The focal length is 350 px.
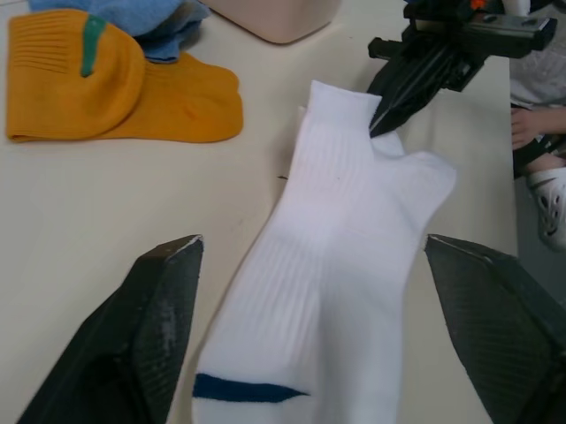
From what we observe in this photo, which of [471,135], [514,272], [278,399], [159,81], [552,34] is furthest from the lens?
[471,135]

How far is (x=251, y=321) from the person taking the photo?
0.473 feet

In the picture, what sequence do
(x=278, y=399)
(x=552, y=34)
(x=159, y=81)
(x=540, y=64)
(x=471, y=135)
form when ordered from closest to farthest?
(x=278, y=399), (x=552, y=34), (x=159, y=81), (x=471, y=135), (x=540, y=64)

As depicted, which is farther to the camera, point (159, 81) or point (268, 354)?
point (159, 81)

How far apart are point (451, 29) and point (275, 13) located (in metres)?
0.159

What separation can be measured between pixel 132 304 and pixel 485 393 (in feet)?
0.246

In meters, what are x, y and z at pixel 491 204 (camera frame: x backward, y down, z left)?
(-0.266, -0.004, -0.160)

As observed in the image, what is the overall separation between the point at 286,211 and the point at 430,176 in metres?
0.090

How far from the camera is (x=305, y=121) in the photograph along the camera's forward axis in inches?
7.69

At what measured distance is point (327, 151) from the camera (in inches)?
7.70

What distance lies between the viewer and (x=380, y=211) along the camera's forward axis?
19.4 cm

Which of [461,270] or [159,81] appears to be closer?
[461,270]

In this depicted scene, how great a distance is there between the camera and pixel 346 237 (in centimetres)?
18.4

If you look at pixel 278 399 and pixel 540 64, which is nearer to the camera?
pixel 278 399

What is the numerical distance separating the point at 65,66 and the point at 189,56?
8.4 cm

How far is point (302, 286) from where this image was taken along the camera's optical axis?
16.1 centimetres

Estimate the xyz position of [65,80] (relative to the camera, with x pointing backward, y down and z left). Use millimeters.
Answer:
(-196, -73, 123)

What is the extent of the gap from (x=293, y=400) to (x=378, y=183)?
121 millimetres

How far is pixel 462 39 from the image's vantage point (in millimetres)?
200

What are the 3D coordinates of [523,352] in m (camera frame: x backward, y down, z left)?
(-0.063, 0.026, -0.043)

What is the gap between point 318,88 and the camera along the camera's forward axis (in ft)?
0.642

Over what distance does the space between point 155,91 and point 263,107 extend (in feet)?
0.249

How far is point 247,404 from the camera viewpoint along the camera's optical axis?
0.124m
